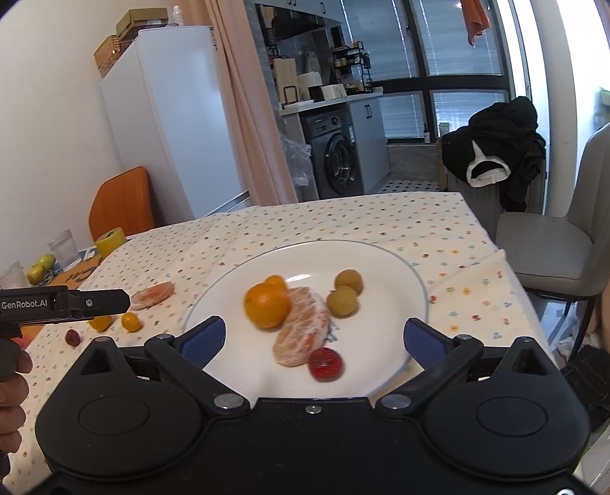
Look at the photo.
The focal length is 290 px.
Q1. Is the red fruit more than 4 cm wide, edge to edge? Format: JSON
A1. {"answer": false}

